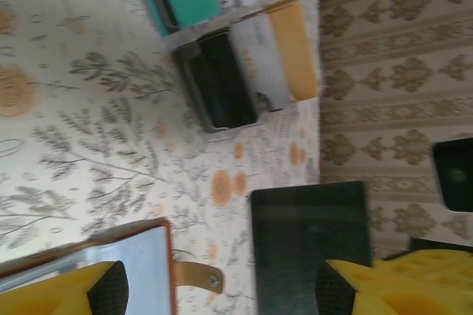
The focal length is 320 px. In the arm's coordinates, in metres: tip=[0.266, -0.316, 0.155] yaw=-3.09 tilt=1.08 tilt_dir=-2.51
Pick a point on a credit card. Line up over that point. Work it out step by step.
Credit card: at (298, 249)
Going straight down, the gripper lands at: (4, 233)
Offset right in the picture ≈ 0.034 m
Offset up in the picture ≈ 0.002 m
Picture right, in the arm's axes = (cos(yaw), sin(yaw)) = (cos(-3.09), sin(-3.09)) = (-0.999, -0.052)
Picture up, in the arm's axes = (-sin(yaw), cos(yaw)) = (0.052, -0.999)
Move = offset right × picture right + offset up × picture up = 0.034 × (-0.999, -0.052) + 0.002 × (0.052, -0.999) = (-0.034, -0.004) m
New position = tip + move = (0.266, -0.316) + (-0.034, -0.004) = (0.232, -0.320) m
Distance to move = √((-0.034)² + (-0.004)²) = 0.034 m
Lined up before moving (within 0.02 m)? 0.034 ≥ 0.02, so no
